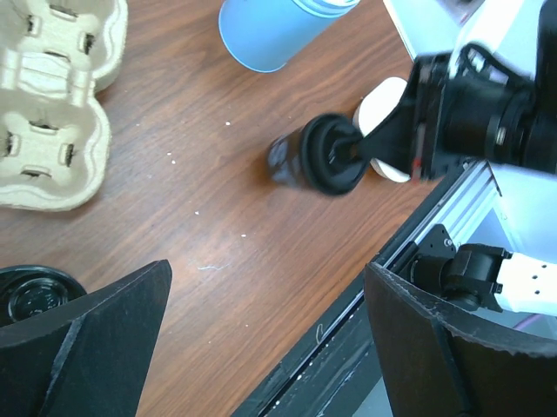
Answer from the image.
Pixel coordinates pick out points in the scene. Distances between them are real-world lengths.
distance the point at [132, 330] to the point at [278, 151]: 29.6 centimeters
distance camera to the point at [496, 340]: 6.7 centimeters
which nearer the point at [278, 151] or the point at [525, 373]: The point at [525, 373]
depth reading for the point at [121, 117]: 36.2 centimeters
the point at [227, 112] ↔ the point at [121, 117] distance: 12.2 centimeters
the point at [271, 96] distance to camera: 45.3 centimeters
